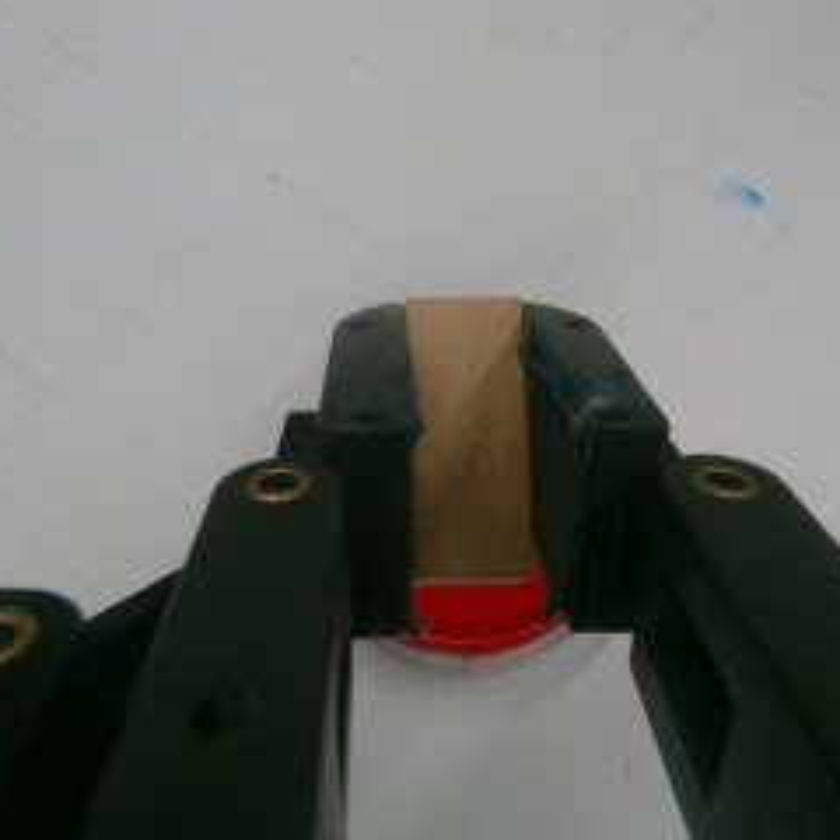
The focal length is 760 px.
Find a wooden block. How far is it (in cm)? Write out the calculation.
Pixel: (474, 498)
Edge pixels: (465, 300), (475, 577)
Apparent size = √((475 − 465)² + (577 − 300)²) = 277 px
True size ≈ 3.7 cm
Distance from the camera = focal length × true size ÷ apparent size = 760 × 3.7 ÷ 277 = 10.2 cm
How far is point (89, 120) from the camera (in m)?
0.25
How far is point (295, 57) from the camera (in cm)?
25.1
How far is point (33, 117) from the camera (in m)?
0.25
